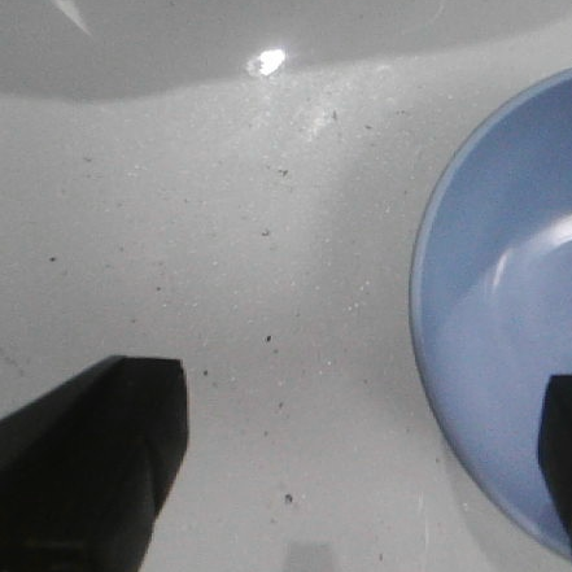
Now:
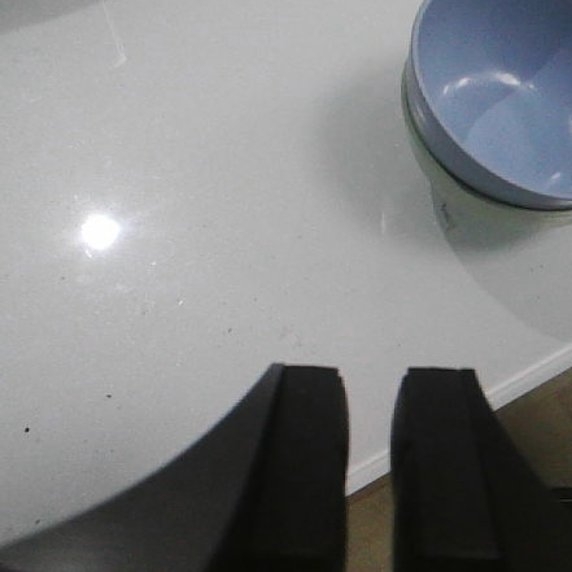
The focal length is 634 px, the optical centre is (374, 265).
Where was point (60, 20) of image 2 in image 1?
[447, 57]
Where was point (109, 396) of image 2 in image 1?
out of view
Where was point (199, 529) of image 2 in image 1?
on the gripper
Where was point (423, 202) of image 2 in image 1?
out of view
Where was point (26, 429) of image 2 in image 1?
out of view
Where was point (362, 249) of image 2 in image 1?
out of view
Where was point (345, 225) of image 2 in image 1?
out of view
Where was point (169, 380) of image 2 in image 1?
out of view
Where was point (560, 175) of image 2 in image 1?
out of view
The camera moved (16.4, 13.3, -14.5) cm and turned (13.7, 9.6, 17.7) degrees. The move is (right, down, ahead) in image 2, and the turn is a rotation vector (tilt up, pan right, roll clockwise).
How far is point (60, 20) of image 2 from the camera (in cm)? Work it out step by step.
Match in image 1: (447, 57)
Lens distortion: small
Corrected for the turn = (447, 57) rotated by (-13.7, -9.6, -17.7) degrees = (300, 218)
Disparity in x = 300 - 60 = 240 px
Pixels from centre = 300 - 374 = -74 px
Depth = (focal length · move right - pixels from centre · move ahead) / disparity = (634 · 16.4 - (-74) · (-14.5)) / 240 = (10397.6 - 1073) / 240 = 9324.6 / 240 = 38.9 cm
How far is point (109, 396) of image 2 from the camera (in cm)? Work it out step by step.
Match in image 1: out of view, so can't triangulate
Depth by eye ≈ 30.6 cm
